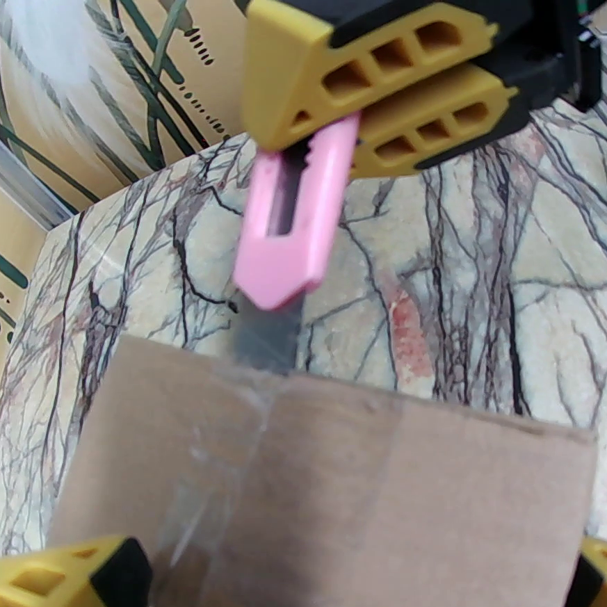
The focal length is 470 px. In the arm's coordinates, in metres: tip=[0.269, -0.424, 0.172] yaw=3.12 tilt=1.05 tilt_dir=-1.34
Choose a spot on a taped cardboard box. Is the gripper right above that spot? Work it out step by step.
Taped cardboard box: pixel (333, 501)
Going straight down, the gripper lands at: (323, 556)
Error right in the picture ≈ 0.008 m
Error up in the picture ≈ 0.009 m
Picture right, in the arm's axes = (cos(yaw), sin(yaw)) = (cos(3.12), sin(3.12)) = (-1.000, 0.022)
Picture up, in the arm's axes = (-sin(yaw), cos(yaw)) = (-0.022, -1.000)
Move = error right * picture right + error up * picture up = 0.008 * (-1.000, 0.022) + 0.009 * (-0.022, -1.000) = (-0.008, -0.009) m
Goal = tip + move = (0.269, -0.424) + (-0.008, -0.009) = (0.261, -0.433) m
Distance to move = sqrt((-0.008)^2 + (-0.009)^2) = 0.012 m
Lined up (within 0.02 m)? 0.012 < 0.02, so yes
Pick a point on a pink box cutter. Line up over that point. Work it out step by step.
Pink box cutter: pixel (284, 223)
Going straight down, the gripper lands at: (323, 556)
Error right in the picture ≈ -0.001 m
Error up in the picture ≈ 0.074 m
Picture right, in the arm's axes = (cos(yaw), sin(yaw)) = (cos(3.12), sin(3.12)) = (-1.000, 0.022)
Picture up, in the arm's axes = (-sin(yaw), cos(yaw)) = (-0.022, -1.000)
Move = error right * picture right + error up * picture up = -0.001 * (-1.000, 0.022) + 0.074 * (-0.022, -1.000) = (-0.001, -0.074) m
Goal = tip + move = (0.269, -0.424) + (-0.001, -0.074) = (0.268, -0.498) m
Distance to move = sqrt((-0.001)^2 + (-0.074)^2) = 0.074 m
Lined up before moving (within 0.02 m)? 0.074 >= 0.02, so no
